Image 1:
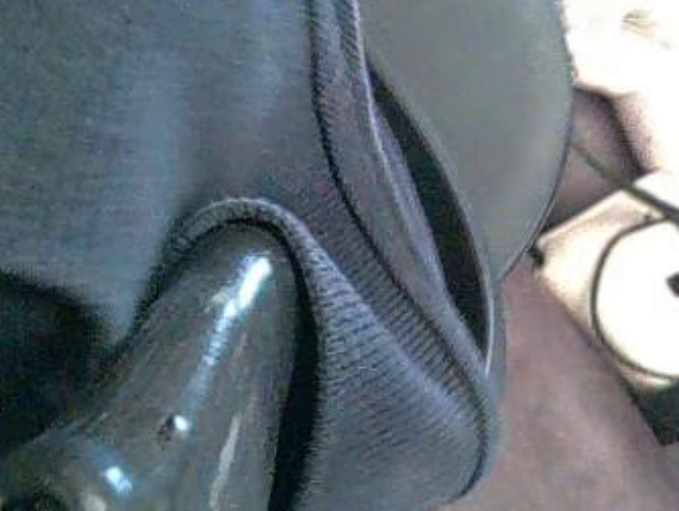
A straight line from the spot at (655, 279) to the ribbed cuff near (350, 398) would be 83.1 cm long.
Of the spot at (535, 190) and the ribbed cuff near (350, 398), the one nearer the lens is the ribbed cuff near (350, 398).
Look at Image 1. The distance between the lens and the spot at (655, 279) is 85.6 cm.
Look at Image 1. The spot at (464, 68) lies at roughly 42.1 cm from the camera.
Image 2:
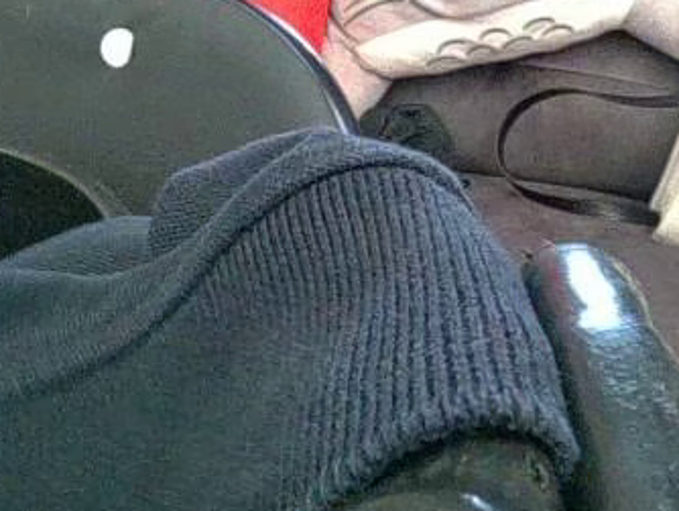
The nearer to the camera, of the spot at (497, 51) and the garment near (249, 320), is the garment near (249, 320).
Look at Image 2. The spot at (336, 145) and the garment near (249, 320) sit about 2.1 cm from each other.
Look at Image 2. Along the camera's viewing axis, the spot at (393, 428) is 6.0 cm out.
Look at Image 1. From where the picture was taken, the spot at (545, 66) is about 43.2 cm away.
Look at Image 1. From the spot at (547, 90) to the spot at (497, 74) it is 3.1 cm.
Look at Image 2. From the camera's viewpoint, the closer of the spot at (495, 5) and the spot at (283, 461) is the spot at (283, 461).
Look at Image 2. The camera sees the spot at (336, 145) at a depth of 9.1 cm.
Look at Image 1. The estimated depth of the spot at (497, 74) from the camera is 42.6 cm.
